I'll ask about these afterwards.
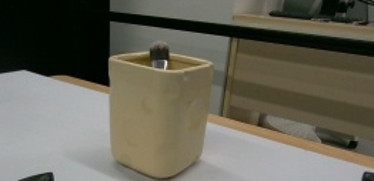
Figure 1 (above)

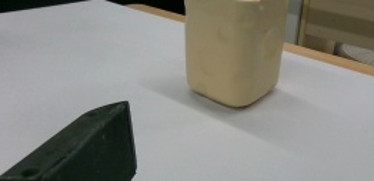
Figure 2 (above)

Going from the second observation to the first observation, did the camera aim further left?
no
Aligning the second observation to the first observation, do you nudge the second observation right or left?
left
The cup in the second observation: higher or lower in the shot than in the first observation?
higher
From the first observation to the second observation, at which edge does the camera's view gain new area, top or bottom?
bottom
